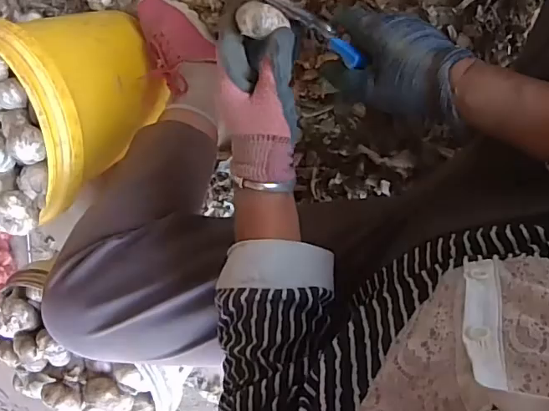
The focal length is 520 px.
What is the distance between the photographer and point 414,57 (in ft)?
1.285

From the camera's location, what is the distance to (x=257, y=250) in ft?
1.484

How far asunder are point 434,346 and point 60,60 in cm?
52.3

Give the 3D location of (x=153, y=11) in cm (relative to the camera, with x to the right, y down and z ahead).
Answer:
(-18.2, -29.1, 72.2)

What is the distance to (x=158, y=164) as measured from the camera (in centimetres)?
65.0

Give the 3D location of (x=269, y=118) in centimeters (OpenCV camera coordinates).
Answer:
(-0.4, -7.3, 42.8)

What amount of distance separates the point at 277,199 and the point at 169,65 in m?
0.358

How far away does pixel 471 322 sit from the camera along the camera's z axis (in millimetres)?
281

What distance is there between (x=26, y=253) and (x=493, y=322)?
114.8 centimetres

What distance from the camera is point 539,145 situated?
0.360 m

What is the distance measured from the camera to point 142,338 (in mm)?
518

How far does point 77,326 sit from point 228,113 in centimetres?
28.0

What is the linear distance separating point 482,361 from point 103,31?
0.661 metres

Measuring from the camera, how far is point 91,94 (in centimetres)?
61.3

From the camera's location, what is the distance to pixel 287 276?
44.3 centimetres

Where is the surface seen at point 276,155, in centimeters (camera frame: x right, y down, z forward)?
(0.2, -4.3, 44.0)

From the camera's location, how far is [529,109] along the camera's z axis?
1.157ft

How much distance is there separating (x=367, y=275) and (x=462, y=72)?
0.634 feet
